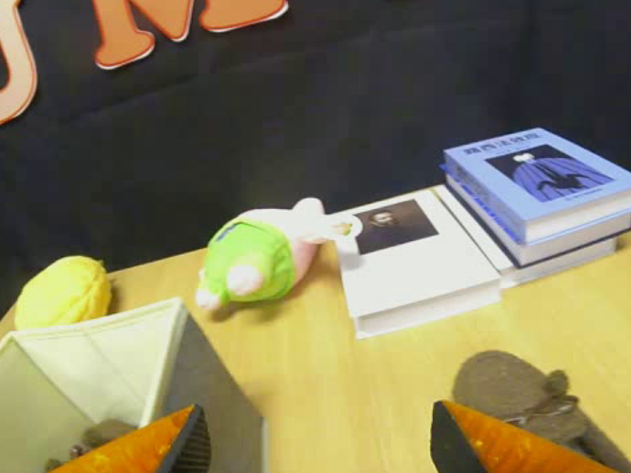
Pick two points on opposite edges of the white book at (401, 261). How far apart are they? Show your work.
Actual span: about 16.5 cm
Edges: (342, 278), (475, 242)
Span in the image = sqrt((475 - 342)^2 + (278 - 242)^2) = 138 px
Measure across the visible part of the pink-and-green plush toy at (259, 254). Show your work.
Actual span: about 18.3 cm
Edges: (203, 267), (355, 234)
Span in the image = sqrt((355 - 203)^2 + (267 - 234)^2) = 156 px
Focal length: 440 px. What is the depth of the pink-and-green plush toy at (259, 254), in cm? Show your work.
Depth = focal length * actual span / span in the image = 440 * 18.3 / 156 = 51.6 cm
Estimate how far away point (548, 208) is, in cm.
39.7
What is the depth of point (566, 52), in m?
0.696
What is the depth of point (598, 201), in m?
0.390
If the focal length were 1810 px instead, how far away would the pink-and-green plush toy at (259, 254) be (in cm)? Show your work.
Depth = focal length * actual span / span in the image = 1810 * 18.3 / 156 = 212.3 cm
